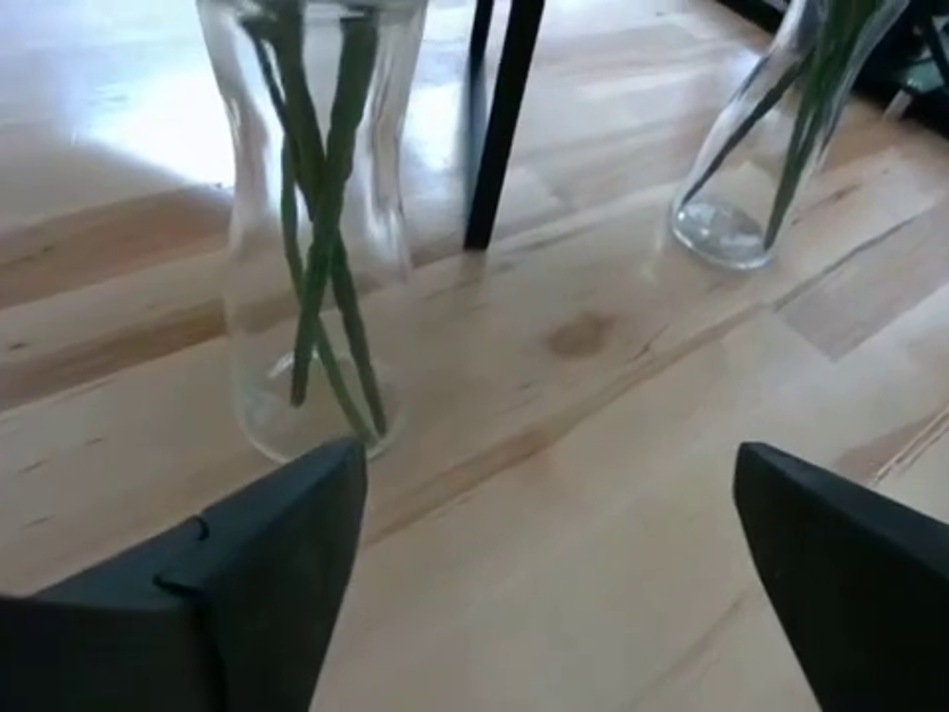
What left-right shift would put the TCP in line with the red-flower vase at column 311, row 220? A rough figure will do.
6 centimeters to the left
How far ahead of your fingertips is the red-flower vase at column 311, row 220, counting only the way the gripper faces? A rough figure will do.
6 centimeters
